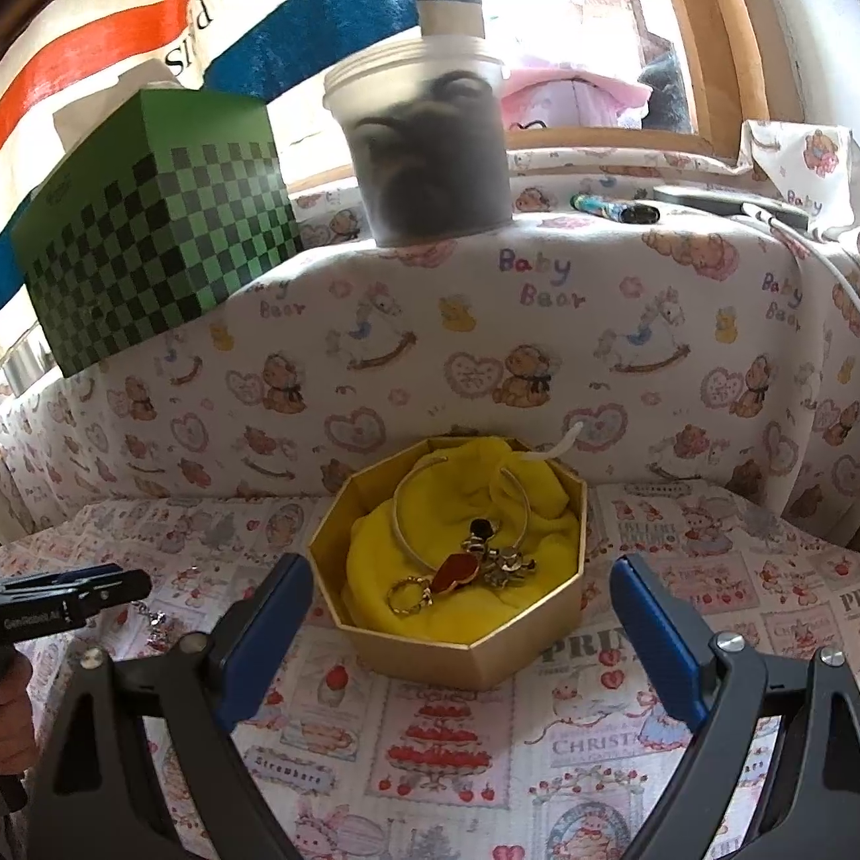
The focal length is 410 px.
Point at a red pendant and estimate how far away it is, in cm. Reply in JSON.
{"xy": [459, 568], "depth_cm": 17.1}
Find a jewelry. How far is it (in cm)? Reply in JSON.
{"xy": [500, 568], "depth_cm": 16.5}
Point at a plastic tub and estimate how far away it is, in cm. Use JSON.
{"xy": [416, 108], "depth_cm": 13.3}
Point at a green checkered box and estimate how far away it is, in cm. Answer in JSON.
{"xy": [169, 210], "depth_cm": 12.7}
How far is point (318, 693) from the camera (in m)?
0.146
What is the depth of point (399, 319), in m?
0.183
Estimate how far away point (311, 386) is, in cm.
20.7
